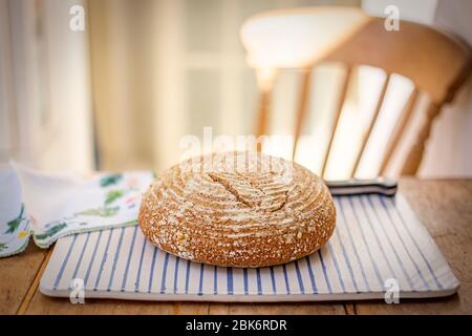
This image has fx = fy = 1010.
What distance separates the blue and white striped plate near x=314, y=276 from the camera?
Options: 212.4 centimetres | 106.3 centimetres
106.3 centimetres
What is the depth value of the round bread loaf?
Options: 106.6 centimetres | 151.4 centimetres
106.6 centimetres
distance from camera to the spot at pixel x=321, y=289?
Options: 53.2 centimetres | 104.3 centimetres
104.3 centimetres
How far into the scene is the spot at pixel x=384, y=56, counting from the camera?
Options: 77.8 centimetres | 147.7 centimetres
147.7 centimetres
